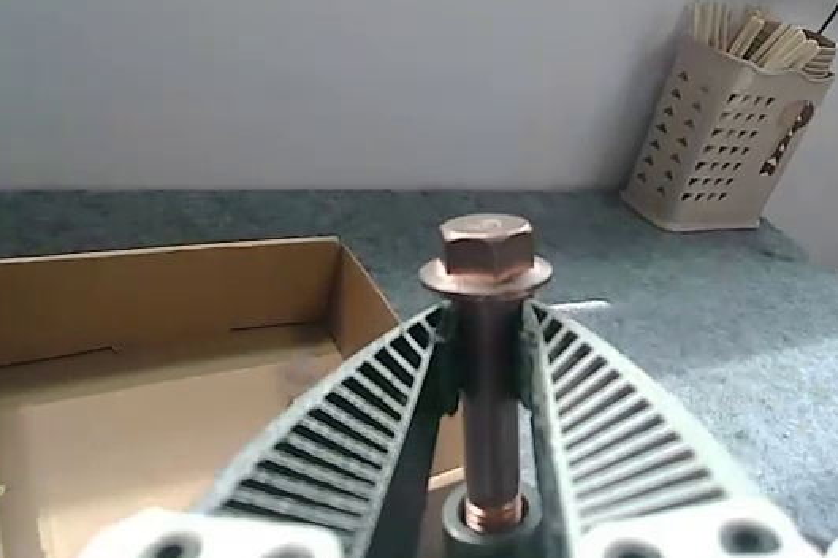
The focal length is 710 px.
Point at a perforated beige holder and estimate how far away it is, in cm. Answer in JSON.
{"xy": [726, 130], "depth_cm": 58.5}
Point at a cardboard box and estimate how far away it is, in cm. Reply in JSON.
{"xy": [138, 365], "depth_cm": 31.3}
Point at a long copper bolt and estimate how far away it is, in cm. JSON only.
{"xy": [490, 270], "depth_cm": 11.6}
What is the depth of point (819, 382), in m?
0.483
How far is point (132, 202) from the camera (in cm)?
42.3
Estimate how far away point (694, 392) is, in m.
0.429
